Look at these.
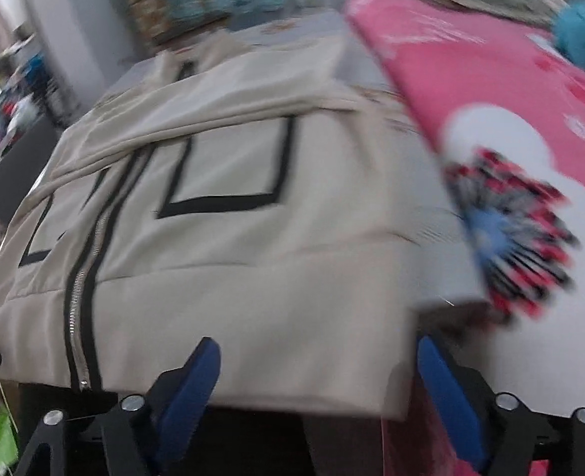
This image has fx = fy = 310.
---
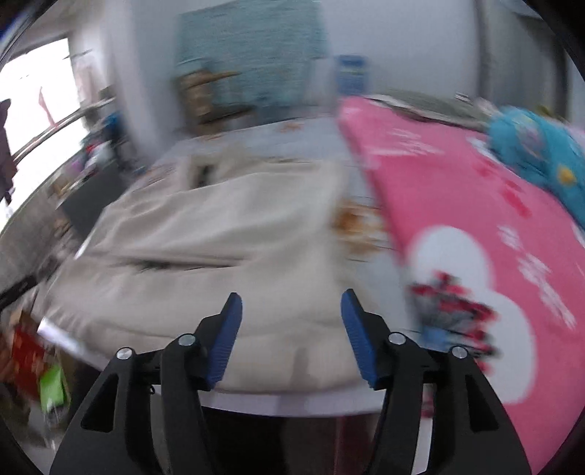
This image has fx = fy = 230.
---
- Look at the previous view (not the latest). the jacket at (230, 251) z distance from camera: 0.21 m
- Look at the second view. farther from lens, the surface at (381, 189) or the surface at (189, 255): The surface at (381, 189)
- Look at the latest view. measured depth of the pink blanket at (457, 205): 0.24 m
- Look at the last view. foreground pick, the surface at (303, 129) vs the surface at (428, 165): The surface at (428, 165)
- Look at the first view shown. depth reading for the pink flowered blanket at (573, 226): 0.13 m
